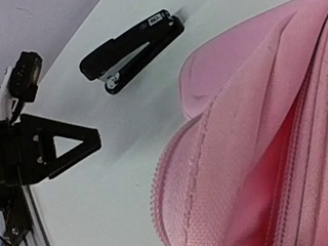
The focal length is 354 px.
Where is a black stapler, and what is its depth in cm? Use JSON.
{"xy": [132, 50], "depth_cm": 48.2}
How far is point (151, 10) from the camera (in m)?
0.536
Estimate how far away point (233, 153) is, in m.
0.094
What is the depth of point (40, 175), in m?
0.308
